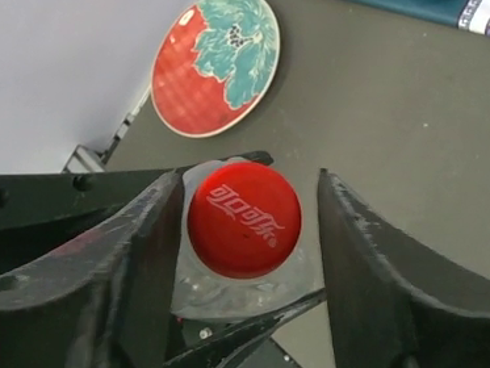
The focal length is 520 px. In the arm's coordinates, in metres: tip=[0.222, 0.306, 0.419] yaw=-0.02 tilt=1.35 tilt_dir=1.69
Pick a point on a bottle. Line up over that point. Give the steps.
Bottle: at (242, 266)
Going straight down, the gripper lands at: (251, 181)
Offset right in the image ≈ 0.002 m
Offset up in the image ≈ -0.025 m
Image right, in the arm's axes = (cos(yaw), sin(yaw)) = (cos(-0.02), sin(-0.02)) = (1.000, -0.020)
Image up, in the arm's axes = (-sin(yaw), cos(yaw)) = (0.020, 1.000)
Move = offset right * image right + offset up * image up = 0.002 * (1.000, -0.020) + (-0.025) * (0.020, 1.000) = (0.002, -0.025) m
New position = tip + move = (0.222, 0.306) + (0.002, -0.025) = (0.224, 0.281) m
Distance to move = sqrt(0.002^2 + (-0.025)^2) = 0.025 m
Lined up before the move (within 0.02 m)? 0.025 >= 0.02, so no
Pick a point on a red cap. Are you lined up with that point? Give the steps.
Red cap: at (245, 213)
Going straight down, the gripper lands at: (251, 181)
Offset right in the image ≈ 0.004 m
Offset up in the image ≈ -0.012 m
Image right, in the arm's axes = (cos(yaw), sin(yaw)) = (cos(-0.02), sin(-0.02)) = (1.000, -0.020)
Image up, in the arm's axes = (-sin(yaw), cos(yaw)) = (0.020, 1.000)
Move = offset right * image right + offset up * image up = 0.004 * (1.000, -0.020) + (-0.012) * (0.020, 1.000) = (0.004, -0.012) m
New position = tip + move = (0.222, 0.306) + (0.004, -0.012) = (0.226, 0.294) m
Distance to move = sqrt(0.004^2 + (-0.012)^2) = 0.013 m
Lined up (within 0.02 m)? 0.013 < 0.02, so yes
